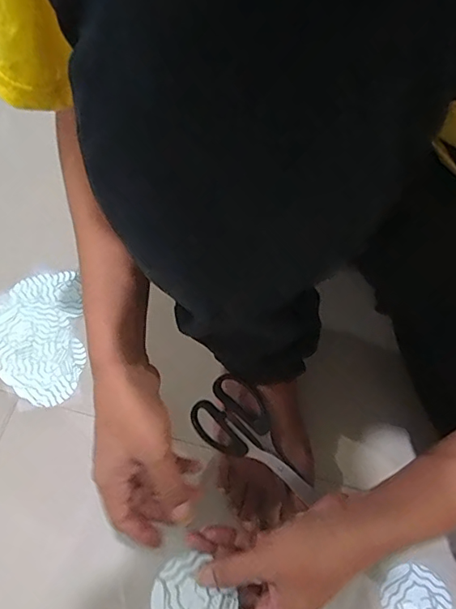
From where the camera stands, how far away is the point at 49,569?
448 mm

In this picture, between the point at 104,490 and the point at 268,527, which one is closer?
the point at 104,490

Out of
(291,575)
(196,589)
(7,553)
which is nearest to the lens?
(291,575)

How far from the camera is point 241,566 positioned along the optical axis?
34.9 cm

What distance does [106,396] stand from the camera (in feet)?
1.240

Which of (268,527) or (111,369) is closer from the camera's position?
(111,369)

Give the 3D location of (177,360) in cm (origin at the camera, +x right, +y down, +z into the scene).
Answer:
(-5.7, 6.4, 54.5)

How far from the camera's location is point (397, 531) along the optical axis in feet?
1.083

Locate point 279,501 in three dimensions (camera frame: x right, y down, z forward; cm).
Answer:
(5.1, 19.7, 47.4)

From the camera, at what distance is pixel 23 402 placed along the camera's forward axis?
1.755ft

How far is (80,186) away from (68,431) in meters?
0.271

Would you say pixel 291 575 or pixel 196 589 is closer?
pixel 291 575

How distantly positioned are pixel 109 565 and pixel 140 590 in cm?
3.9

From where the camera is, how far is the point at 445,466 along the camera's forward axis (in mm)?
344

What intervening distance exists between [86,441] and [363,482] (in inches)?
11.81

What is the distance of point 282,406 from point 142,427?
0.171 metres

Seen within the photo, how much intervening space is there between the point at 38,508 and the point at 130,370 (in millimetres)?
215

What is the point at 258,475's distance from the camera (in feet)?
1.631

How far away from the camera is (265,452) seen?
0.479 m

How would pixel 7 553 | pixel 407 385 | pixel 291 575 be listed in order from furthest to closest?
pixel 407 385 > pixel 7 553 > pixel 291 575

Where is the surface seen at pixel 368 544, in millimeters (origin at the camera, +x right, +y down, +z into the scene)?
(98, 167, 330)

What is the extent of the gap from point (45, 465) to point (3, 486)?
4.6cm

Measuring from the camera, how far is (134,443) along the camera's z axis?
0.371m
